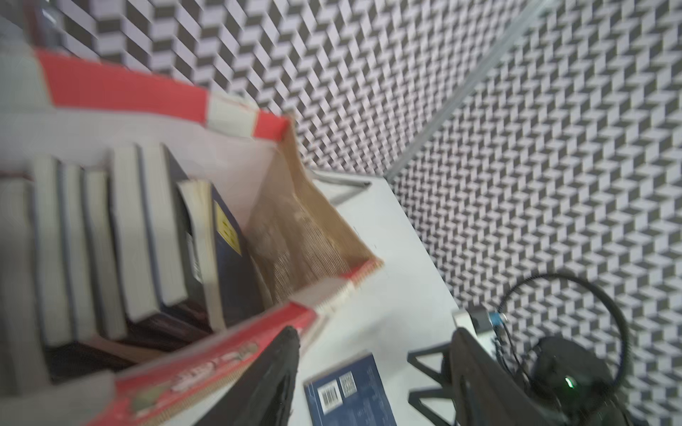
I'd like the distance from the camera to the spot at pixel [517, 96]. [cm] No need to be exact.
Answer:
63 centimeters.
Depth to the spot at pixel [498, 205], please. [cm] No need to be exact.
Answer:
68 centimeters.
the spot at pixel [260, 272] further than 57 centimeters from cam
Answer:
Nope.
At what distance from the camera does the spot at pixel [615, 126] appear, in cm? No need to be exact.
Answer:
51 centimeters.
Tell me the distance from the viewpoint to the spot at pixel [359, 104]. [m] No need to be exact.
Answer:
0.59 meters.
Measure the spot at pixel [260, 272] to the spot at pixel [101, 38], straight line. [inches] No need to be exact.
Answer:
14 inches.
